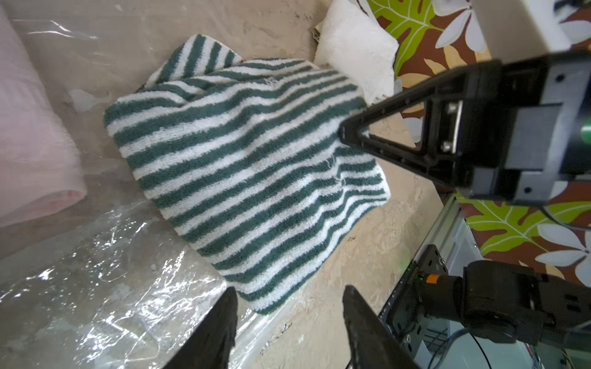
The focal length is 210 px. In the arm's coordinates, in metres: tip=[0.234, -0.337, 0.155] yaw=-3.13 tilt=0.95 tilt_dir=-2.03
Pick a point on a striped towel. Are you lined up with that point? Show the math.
Striped towel: pixel (247, 172)
Going straight down, the gripper lands at: (238, 282)
Gap right in the image: about -0.007 m (measured parallel to the ground, though from here the point appears right of the landing spot)
Gap up in the image: about 0.077 m
Image right, in the arm's axes = (cos(yaw), sin(yaw)) = (cos(-3.13), sin(-3.13)) = (-1.000, -0.012)
Image up, in the arm's axes = (-sin(yaw), cos(yaw)) = (0.012, -1.000)
Move = gap right * image right + gap up * image up = -0.007 * (-1.000, -0.012) + 0.077 * (0.012, -1.000) = (0.008, -0.077) m
Goal = tip + move = (0.234, -0.337) + (0.008, -0.077) = (0.242, -0.414) m
Length of the move = sqrt(0.008^2 + (-0.077)^2) = 0.077 m
Lined up (within 0.02 m)? 0.077 >= 0.02, so no
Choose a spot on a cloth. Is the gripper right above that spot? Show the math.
Cloth: pixel (358, 48)
Going straight down, the gripper lands at: (238, 282)
Gap right in the image: about 0.192 m
Gap up in the image: about 0.356 m
Image right, in the arm's axes = (cos(yaw), sin(yaw)) = (cos(-3.13), sin(-3.13)) = (-1.000, -0.012)
Image up, in the arm's axes = (-sin(yaw), cos(yaw)) = (0.012, -1.000)
Move = gap right * image right + gap up * image up = 0.192 * (-1.000, -0.012) + 0.356 * (0.012, -1.000) = (-0.188, -0.358) m
Goal = tip + move = (0.234, -0.337) + (-0.188, -0.358) = (0.046, -0.695) m
Length of the move = sqrt((-0.188)^2 + (-0.358)^2) = 0.404 m
Lined up (within 0.02 m)? 0.404 >= 0.02, so no
